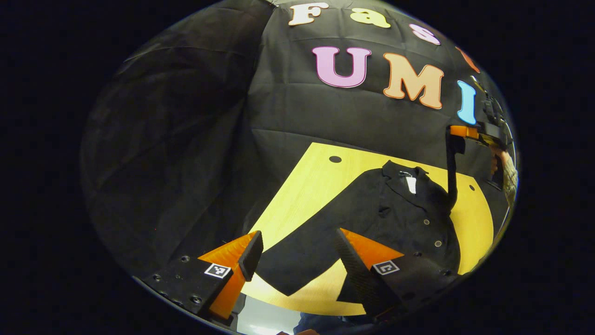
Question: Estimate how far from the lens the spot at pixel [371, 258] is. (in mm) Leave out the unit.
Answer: 75

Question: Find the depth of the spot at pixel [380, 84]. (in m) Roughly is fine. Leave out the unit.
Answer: 0.53

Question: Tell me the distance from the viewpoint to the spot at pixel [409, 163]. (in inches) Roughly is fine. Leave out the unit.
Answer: 22

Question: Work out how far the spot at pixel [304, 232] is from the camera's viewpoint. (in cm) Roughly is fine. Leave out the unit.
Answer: 31

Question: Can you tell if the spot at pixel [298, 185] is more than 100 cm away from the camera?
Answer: No

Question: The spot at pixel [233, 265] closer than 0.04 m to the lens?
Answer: No

